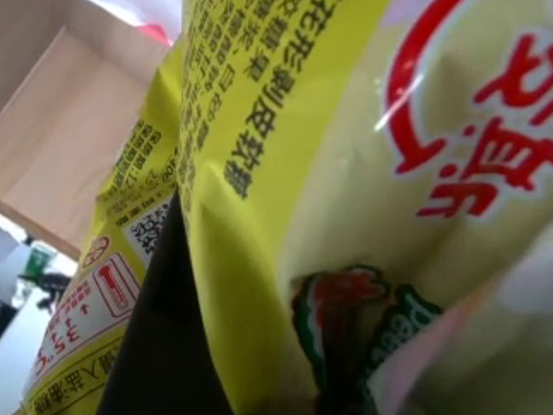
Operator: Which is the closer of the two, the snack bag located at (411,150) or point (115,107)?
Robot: The snack bag located at (411,150).
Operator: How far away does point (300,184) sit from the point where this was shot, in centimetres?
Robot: 6.1 centimetres.
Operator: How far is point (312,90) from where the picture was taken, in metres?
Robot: 0.060 metres.
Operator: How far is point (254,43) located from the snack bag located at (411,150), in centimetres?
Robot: 2.4 centimetres.
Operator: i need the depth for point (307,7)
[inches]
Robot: 2.4 inches.
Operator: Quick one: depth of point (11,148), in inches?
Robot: 27.4 inches.
